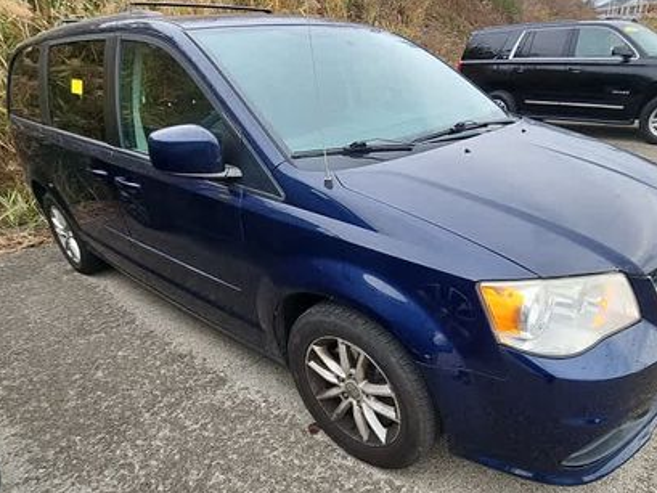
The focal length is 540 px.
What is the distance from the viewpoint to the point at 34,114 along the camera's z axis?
3.58 metres

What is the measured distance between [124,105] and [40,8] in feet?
14.7

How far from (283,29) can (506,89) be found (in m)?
6.35

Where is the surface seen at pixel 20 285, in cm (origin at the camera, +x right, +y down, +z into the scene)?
(-212, 28, 394)

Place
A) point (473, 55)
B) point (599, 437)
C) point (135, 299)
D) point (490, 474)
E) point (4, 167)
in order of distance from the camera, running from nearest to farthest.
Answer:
point (599, 437)
point (490, 474)
point (135, 299)
point (4, 167)
point (473, 55)

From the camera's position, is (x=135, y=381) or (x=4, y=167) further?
(x=4, y=167)

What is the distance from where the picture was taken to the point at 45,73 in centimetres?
340

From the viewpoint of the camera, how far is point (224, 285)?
7.70 feet

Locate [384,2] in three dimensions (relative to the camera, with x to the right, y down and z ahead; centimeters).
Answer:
(118, -496, 1130)

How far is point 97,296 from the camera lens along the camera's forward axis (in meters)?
3.62

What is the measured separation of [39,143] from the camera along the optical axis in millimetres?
3555

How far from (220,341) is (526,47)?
6.92 meters

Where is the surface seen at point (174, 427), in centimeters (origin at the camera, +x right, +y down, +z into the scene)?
(-66, 79, 234)

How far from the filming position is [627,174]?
6.78 feet

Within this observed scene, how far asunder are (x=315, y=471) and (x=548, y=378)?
3.34 feet

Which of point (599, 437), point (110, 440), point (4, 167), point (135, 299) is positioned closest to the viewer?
point (599, 437)

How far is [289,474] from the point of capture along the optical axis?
80.0 inches

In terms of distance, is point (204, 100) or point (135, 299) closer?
point (204, 100)

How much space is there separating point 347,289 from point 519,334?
22.3 inches

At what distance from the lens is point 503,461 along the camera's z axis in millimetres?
1626

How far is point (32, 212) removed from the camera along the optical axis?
16.8ft

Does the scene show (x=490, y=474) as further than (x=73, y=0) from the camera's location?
No

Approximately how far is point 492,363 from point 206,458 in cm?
127
